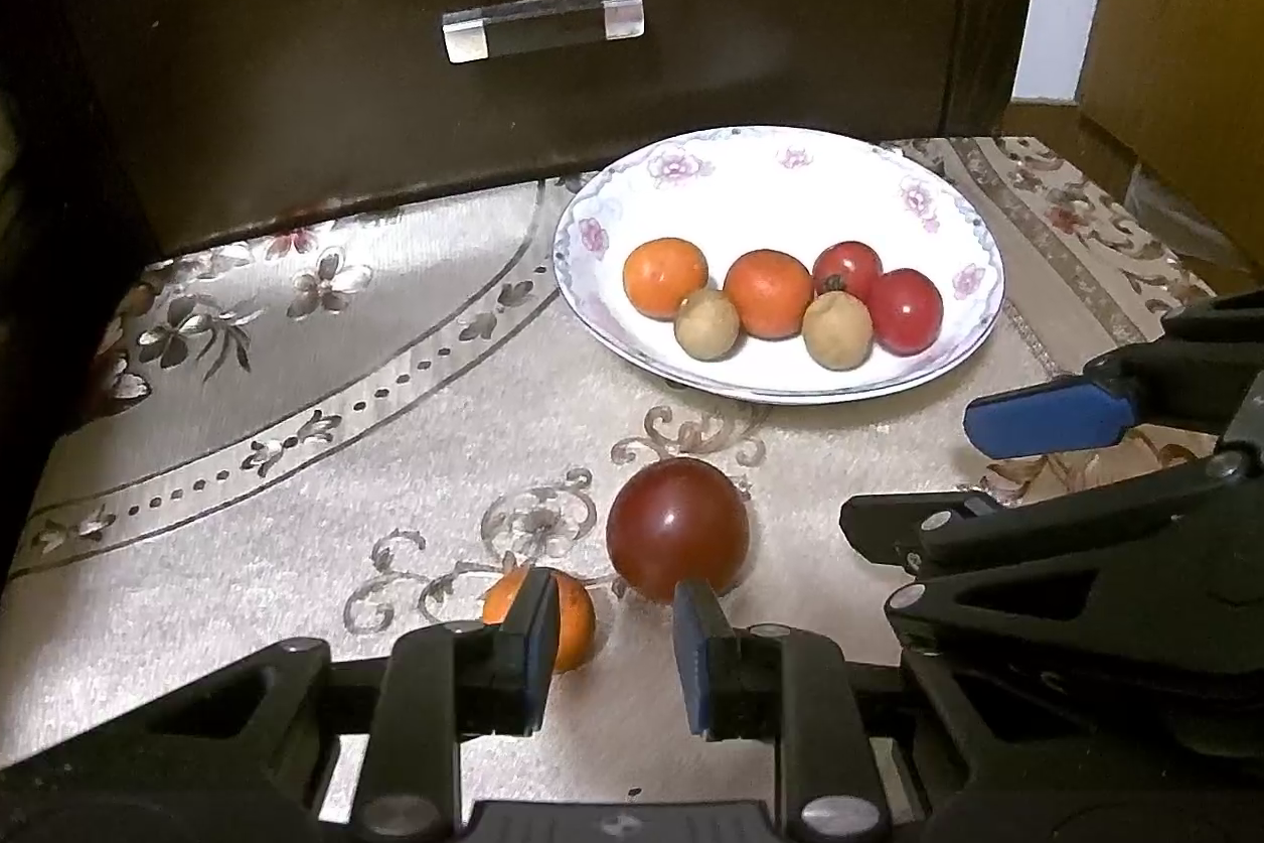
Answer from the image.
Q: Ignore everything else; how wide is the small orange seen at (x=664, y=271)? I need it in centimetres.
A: about 3.3 centimetres
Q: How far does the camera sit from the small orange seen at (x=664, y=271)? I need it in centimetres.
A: about 27.9 centimetres
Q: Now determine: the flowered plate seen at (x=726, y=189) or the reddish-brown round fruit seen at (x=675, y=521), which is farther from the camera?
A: the flowered plate
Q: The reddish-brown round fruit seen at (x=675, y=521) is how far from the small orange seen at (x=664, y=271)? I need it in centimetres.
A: about 11.4 centimetres
